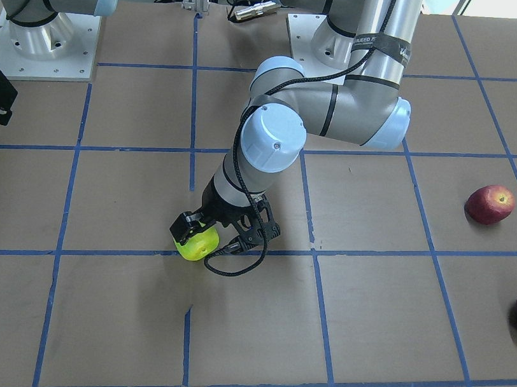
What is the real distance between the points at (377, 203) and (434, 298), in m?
0.21
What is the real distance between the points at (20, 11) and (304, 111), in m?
0.72
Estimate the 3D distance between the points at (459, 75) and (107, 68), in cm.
87.6
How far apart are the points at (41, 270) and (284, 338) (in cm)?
46.2
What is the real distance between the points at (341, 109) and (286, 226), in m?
0.35
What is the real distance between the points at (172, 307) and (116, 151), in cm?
36.2
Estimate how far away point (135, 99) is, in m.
1.03
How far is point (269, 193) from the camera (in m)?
0.93
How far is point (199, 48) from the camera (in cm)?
112.1
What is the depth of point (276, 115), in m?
0.53
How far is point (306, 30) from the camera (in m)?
1.15
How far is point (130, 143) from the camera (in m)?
0.97
